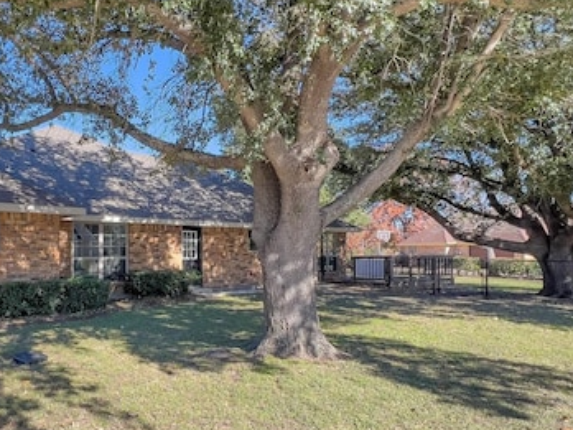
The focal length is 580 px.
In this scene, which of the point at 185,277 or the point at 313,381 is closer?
the point at 313,381

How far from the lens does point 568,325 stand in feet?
40.6

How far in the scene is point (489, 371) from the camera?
7.68m

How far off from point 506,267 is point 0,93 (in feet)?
104

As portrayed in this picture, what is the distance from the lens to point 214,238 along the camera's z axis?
19.2m

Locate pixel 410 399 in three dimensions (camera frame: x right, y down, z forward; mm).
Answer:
(1296, 1939, 6219)

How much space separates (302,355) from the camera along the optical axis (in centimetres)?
806

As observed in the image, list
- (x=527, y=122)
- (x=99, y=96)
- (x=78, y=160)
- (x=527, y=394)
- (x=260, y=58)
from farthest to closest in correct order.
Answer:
1. (x=78, y=160)
2. (x=527, y=122)
3. (x=99, y=96)
4. (x=260, y=58)
5. (x=527, y=394)

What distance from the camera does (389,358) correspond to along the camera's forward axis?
8333mm

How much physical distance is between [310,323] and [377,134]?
6567 millimetres

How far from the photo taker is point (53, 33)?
8297mm

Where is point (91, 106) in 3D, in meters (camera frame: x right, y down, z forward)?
(-3.15, -1.75, 9.19)

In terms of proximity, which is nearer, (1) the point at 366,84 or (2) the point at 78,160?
(1) the point at 366,84

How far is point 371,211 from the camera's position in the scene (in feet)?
138

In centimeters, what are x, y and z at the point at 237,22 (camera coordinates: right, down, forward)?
(-61, -238, 715)

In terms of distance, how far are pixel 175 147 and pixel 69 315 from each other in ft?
18.3

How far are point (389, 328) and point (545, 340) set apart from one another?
2643 mm

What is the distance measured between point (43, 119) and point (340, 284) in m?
15.0

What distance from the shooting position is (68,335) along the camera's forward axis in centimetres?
968

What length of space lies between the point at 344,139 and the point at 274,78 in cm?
720

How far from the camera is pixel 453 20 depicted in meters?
7.91

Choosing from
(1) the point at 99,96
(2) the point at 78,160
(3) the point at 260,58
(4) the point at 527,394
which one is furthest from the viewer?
(2) the point at 78,160

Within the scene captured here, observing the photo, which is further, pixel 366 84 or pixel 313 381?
pixel 366 84
